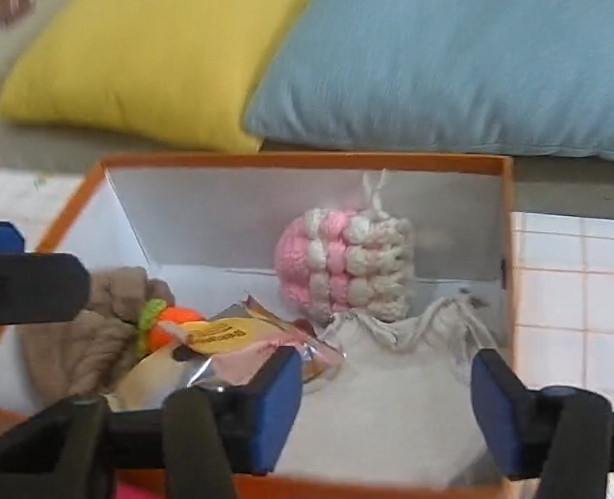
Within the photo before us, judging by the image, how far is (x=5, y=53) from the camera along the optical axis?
87.1cm

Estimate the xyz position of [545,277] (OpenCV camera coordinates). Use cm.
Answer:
(17.3, 2.2, 41.2)

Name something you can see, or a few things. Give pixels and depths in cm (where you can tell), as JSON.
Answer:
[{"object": "pink-and-cream knitted pouch", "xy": [350, 260], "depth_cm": 37.4}, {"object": "brown plush toy", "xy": [87, 329]}, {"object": "foil snack packet", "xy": [231, 344], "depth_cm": 31.8}, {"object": "cream drawstring bag", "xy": [397, 385], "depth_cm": 32.4}]

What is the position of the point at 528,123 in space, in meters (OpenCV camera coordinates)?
(0.179, -0.103, 0.456)

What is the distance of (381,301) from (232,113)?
26.5cm

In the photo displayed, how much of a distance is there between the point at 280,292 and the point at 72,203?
160 millimetres

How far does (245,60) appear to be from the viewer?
56.7 centimetres

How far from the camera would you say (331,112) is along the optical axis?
0.514 metres

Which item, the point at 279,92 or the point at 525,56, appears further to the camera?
the point at 279,92

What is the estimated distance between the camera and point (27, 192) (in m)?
0.623

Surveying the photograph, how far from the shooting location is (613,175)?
0.477 m

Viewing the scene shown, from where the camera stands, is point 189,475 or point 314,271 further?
point 314,271

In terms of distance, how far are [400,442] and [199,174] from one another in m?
0.226

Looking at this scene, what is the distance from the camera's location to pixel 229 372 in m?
0.304

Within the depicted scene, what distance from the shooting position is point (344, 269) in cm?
38.0

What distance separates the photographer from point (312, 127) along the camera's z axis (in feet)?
1.728

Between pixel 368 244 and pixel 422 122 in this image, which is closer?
pixel 368 244

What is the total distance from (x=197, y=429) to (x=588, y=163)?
19.44 inches
